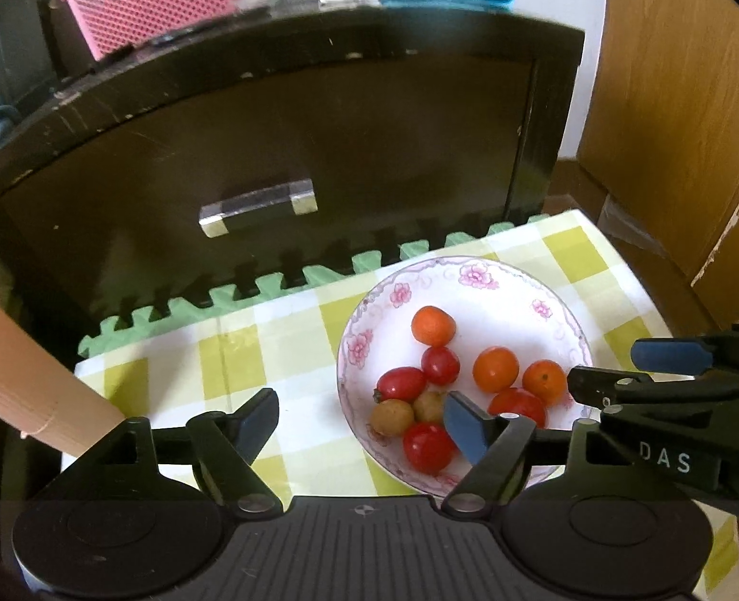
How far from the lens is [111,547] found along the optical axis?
0.037 meters

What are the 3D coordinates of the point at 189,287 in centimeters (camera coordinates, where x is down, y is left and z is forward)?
(-1.4, 17.2, 31.3)

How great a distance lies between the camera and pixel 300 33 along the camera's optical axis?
17.3 centimetres

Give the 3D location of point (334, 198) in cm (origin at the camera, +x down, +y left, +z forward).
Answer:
(-8.4, 2.9, 28.4)

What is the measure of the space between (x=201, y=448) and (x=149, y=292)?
0.286 metres

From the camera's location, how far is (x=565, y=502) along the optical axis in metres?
0.053

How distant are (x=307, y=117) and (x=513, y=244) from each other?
0.726ft

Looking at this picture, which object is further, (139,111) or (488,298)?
(488,298)

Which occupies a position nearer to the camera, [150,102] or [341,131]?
[150,102]

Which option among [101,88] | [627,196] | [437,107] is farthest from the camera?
[627,196]

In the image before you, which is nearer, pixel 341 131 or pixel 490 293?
pixel 341 131

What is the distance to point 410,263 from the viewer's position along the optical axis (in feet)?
1.058

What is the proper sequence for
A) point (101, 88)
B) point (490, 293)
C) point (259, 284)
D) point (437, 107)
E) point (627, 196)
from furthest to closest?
1. point (627, 196)
2. point (259, 284)
3. point (490, 293)
4. point (437, 107)
5. point (101, 88)

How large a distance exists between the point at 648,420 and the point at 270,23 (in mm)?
265

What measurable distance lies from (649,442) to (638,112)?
0.793m

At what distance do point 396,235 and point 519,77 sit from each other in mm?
183

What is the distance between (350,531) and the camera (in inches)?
2.03

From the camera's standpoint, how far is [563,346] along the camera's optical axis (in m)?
0.245

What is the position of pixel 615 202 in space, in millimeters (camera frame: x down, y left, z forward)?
(-242, -589, 685)

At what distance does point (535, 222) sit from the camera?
0.339 metres

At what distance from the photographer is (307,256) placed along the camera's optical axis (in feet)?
1.065

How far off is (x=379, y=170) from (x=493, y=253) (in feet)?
0.436

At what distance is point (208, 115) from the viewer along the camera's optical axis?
201 mm
